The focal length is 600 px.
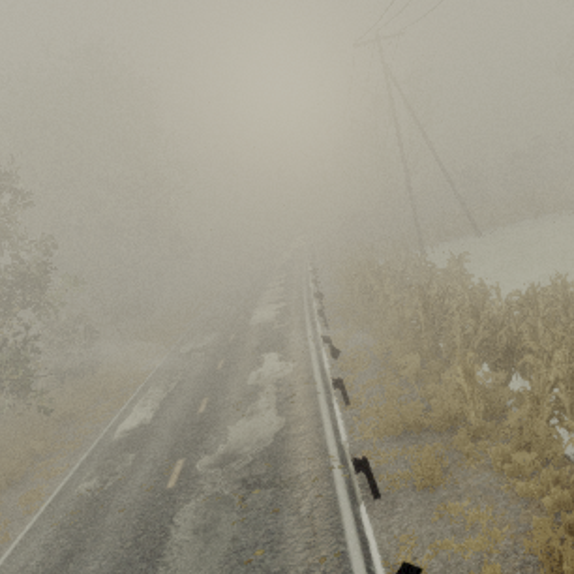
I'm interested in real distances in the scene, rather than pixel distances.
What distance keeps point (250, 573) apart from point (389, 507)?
8.15 feet

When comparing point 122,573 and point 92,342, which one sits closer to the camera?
point 122,573

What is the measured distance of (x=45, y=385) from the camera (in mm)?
34720

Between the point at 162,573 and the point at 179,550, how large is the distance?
597 mm

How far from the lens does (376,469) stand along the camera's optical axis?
35.8 ft

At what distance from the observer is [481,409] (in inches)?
425

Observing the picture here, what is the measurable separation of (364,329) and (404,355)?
638 centimetres

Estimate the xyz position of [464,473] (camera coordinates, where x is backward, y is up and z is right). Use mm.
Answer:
(-9622, -3199, 3039)

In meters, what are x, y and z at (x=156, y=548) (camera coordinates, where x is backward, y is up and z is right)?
(-10.39, -4.65, -2.30)

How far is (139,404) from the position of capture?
72.9 feet

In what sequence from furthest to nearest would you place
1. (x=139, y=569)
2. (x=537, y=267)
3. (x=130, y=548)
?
1. (x=537, y=267)
2. (x=130, y=548)
3. (x=139, y=569)

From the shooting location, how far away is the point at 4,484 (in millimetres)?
18468

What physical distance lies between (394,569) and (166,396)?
15173 mm

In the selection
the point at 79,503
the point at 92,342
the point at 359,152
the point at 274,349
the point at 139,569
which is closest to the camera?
the point at 139,569

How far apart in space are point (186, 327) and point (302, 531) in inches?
1166

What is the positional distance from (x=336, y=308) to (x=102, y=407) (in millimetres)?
11169

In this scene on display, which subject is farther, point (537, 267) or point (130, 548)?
point (537, 267)

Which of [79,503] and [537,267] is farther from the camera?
[537,267]

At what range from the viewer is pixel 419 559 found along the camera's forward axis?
7.73m

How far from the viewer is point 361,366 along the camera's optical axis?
17.7 m
